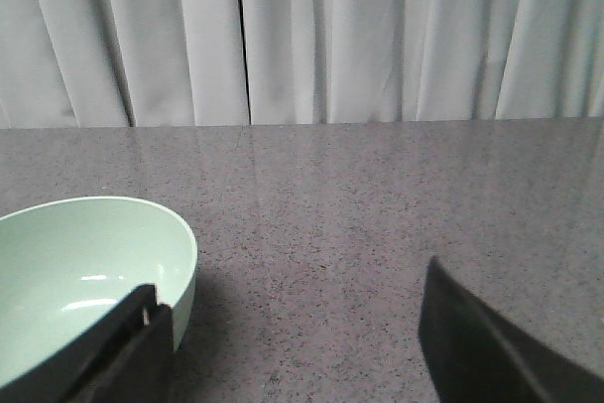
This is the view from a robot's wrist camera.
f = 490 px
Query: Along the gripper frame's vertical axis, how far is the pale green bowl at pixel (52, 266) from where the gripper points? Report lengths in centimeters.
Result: down 14.5
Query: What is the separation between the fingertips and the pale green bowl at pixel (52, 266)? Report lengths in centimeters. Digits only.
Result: 36.7
